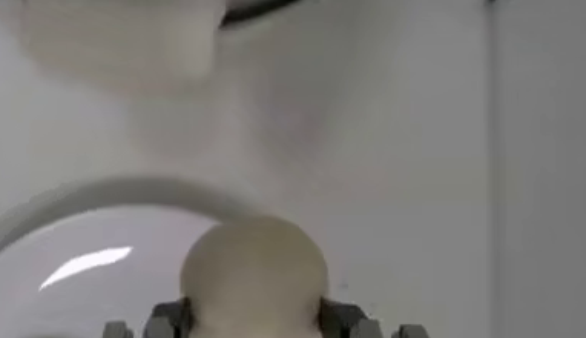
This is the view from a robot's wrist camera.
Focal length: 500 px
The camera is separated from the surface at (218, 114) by 0.457 m.
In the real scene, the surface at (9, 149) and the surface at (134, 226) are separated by 0.120 m, point to point.
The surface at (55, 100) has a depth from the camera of 0.408 m.
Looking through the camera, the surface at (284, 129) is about 0.478 m away.
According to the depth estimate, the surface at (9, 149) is 0.390 m from the camera.
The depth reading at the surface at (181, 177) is 0.437 m.
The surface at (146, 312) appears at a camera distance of 0.406 m.
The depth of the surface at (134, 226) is 0.414 m.
